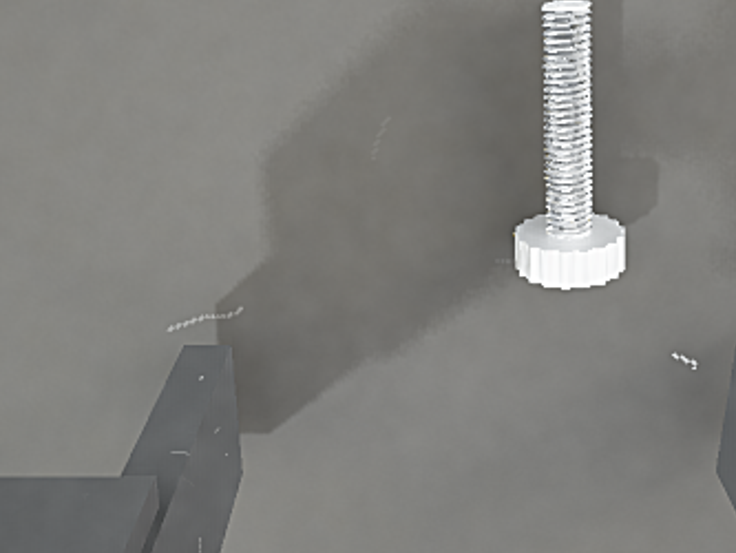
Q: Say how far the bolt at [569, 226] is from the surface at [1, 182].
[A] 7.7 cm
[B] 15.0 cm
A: A
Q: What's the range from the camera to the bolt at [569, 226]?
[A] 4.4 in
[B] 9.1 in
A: A
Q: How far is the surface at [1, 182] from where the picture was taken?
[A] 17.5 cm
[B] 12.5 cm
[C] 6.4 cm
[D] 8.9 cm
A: B
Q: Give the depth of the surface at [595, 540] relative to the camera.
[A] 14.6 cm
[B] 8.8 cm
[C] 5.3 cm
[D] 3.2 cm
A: A
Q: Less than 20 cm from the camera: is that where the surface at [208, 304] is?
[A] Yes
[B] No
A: A
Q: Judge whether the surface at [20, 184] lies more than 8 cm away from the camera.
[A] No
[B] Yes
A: B
